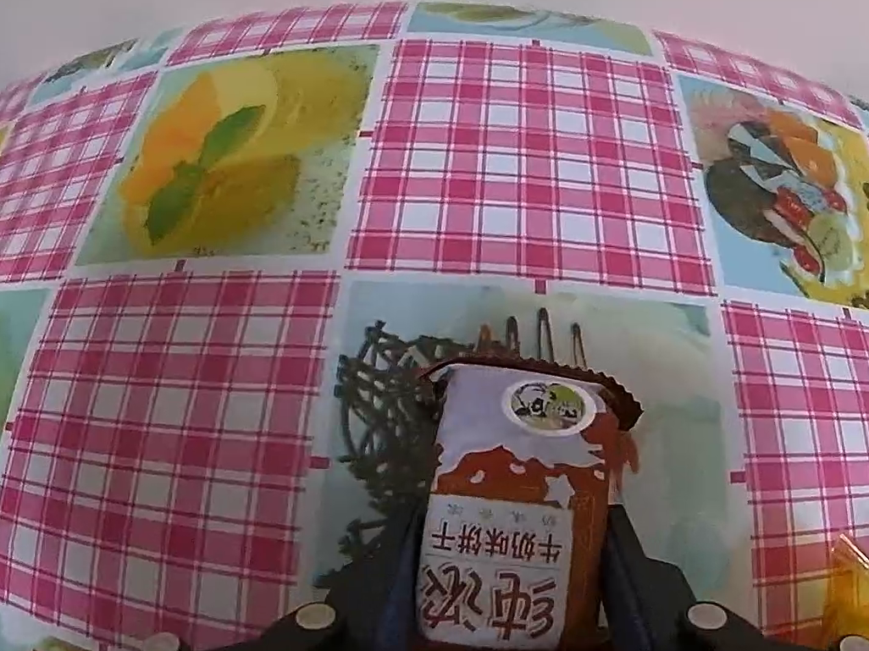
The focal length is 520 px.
Q1. Is the breadth of the small brown-and-white plastic biscuit packet smaller than 1.6 centimeters?
1. No
2. Yes
A1. 1. No

Q2. Can you see whether the small brown-and-white plastic biscuit packet or the tabletop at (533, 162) is farther from the camera?
1. the small brown-and-white plastic biscuit packet
2. the tabletop
A2. 2. the tabletop

